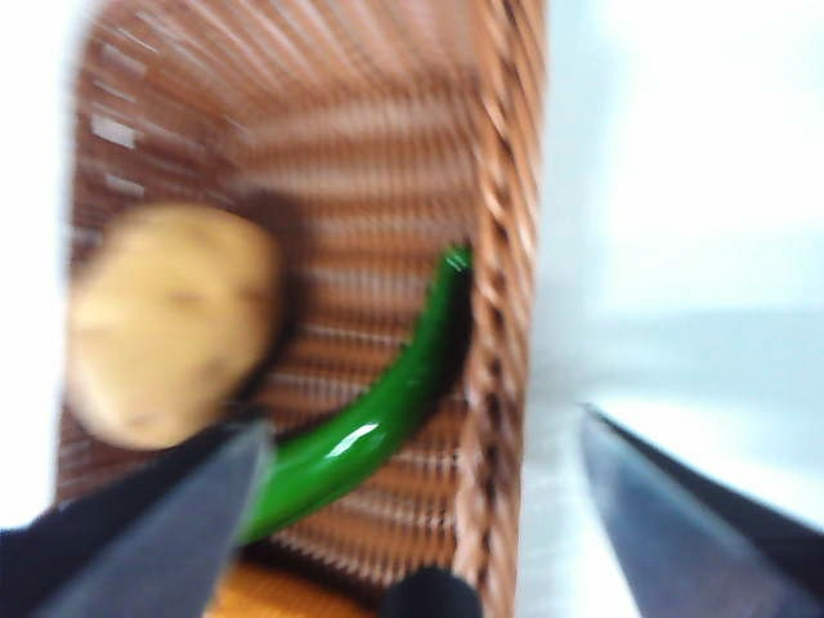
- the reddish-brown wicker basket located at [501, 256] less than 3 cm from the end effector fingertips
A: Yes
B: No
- B
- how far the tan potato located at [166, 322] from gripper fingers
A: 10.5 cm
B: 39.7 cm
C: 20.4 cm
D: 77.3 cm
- A
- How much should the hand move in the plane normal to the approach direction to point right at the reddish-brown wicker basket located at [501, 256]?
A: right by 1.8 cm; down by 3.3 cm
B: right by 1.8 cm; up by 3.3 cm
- B
